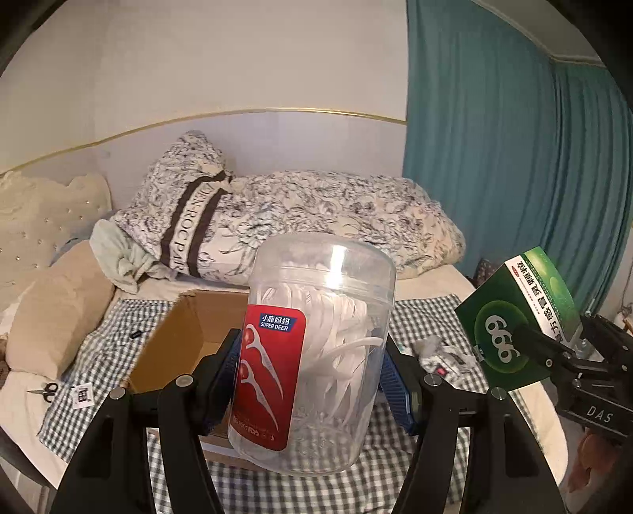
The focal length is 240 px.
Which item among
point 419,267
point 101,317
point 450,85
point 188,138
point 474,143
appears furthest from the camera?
point 474,143

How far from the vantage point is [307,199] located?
0.829m

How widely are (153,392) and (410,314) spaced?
25.11 inches

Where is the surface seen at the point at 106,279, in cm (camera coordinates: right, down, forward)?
(-65.1, 2.7, 59.7)

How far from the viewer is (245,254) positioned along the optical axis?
2.137ft

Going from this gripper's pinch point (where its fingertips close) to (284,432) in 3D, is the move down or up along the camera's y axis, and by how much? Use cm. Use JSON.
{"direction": "down", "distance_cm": 1.9}

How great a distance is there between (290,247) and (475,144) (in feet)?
5.769

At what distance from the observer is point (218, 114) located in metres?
1.083

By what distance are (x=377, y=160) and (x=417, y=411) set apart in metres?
1.398

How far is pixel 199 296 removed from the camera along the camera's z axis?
1.490ft

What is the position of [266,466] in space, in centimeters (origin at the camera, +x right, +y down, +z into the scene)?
(-1.5, 7.1, 6.6)

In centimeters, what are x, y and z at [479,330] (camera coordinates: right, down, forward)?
(13.7, 4.7, 15.4)

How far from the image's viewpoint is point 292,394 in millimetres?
72

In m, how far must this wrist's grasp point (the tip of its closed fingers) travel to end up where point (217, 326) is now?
0.418

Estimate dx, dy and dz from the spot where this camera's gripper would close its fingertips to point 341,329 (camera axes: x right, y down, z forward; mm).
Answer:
(12, -16, -52)

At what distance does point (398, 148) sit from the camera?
1192mm

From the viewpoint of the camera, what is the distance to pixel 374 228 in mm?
787

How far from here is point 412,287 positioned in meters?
0.732

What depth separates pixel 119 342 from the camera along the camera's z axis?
0.472m

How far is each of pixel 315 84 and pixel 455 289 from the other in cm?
118.9

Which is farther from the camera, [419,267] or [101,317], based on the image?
[419,267]

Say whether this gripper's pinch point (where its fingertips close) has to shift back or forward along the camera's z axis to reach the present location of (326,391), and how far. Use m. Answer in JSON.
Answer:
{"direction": "back", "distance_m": 0.057}

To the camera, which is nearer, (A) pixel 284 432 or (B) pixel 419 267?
(A) pixel 284 432

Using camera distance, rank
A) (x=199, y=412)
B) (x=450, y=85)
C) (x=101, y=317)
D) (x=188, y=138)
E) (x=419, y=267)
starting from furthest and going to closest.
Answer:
(x=450, y=85)
(x=188, y=138)
(x=419, y=267)
(x=101, y=317)
(x=199, y=412)

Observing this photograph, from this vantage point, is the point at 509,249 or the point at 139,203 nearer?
the point at 139,203

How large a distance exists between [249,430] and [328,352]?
0.134ft

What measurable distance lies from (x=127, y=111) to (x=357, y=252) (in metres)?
1.816
